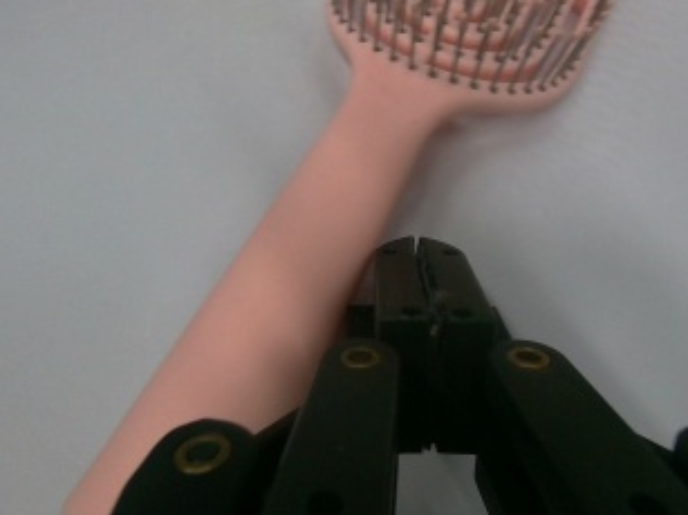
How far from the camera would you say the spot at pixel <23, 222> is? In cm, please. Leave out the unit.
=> 12.3
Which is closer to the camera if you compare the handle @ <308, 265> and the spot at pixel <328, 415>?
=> spot at pixel <328, 415>
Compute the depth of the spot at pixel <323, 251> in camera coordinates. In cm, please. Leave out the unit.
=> 8.3
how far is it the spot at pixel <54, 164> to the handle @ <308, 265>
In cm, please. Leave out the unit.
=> 8.6
